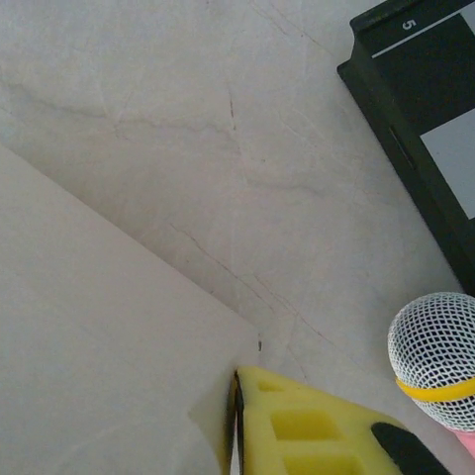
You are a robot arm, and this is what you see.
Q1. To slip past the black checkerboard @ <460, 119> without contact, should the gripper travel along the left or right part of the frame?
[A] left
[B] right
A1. [A] left

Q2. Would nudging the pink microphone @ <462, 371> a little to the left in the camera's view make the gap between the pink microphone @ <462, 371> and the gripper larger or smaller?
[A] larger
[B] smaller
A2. [B] smaller

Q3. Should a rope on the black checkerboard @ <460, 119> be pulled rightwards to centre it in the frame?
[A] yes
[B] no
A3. [B] no

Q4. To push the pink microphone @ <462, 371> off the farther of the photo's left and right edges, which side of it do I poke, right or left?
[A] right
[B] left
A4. [A] right

